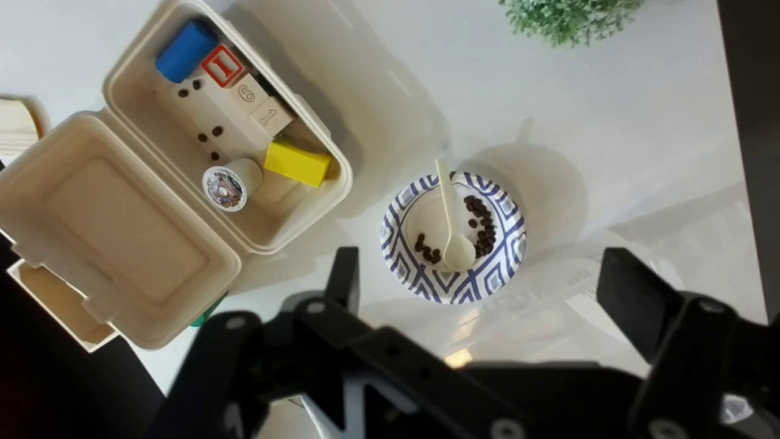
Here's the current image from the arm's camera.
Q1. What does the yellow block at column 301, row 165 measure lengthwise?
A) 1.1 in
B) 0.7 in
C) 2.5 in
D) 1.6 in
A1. C

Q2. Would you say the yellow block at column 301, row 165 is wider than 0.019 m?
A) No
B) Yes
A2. B

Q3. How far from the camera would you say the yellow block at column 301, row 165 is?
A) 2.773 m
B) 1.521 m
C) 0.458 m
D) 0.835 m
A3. C

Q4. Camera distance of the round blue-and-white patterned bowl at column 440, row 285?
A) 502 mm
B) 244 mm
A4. A

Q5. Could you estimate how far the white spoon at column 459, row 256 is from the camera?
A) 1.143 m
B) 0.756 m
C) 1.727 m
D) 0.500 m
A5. D

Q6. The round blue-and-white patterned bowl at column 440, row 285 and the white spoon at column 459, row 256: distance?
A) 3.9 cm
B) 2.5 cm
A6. A

